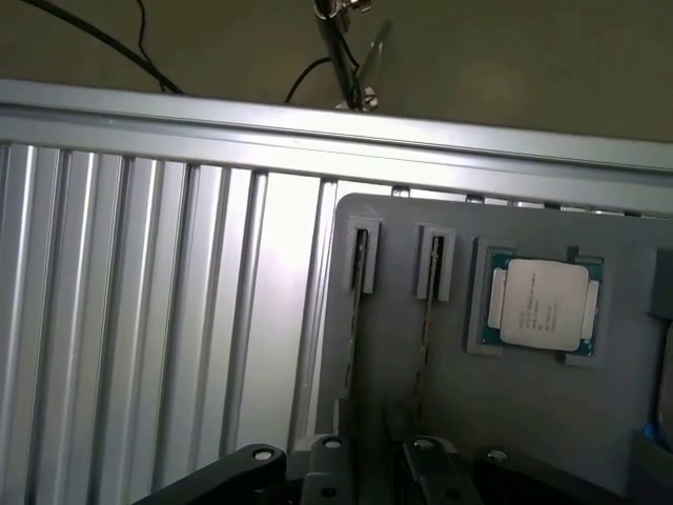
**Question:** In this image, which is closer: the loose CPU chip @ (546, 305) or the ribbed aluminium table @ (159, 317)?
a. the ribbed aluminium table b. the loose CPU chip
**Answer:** b

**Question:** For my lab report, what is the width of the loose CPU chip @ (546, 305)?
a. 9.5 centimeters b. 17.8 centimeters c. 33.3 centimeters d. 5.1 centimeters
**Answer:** d

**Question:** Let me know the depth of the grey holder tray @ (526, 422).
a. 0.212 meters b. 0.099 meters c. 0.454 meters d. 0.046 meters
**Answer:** a

